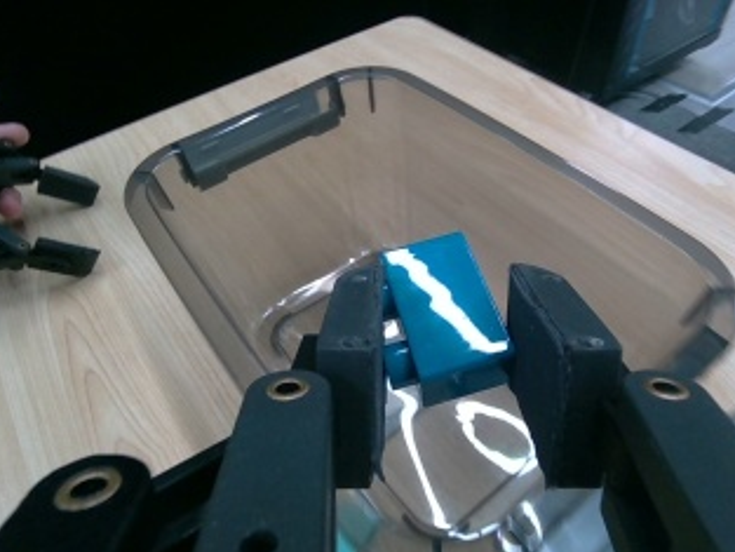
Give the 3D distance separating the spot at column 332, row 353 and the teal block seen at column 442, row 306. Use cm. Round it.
3
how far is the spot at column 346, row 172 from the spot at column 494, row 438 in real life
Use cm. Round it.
18
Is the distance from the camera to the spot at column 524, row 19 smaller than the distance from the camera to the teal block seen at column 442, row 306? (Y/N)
N
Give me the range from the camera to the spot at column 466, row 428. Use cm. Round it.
28
